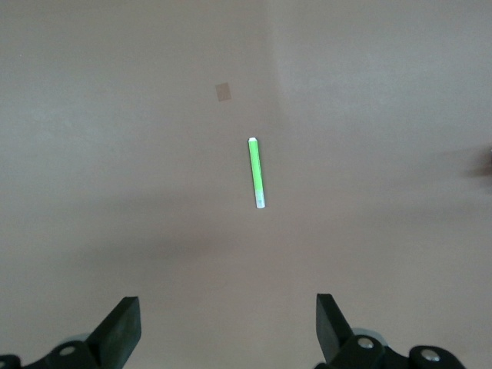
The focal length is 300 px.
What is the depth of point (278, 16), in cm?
51.5
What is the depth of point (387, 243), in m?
0.58
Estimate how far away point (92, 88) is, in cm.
54.2
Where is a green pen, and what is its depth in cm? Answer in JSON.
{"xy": [254, 142], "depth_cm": 54.9}
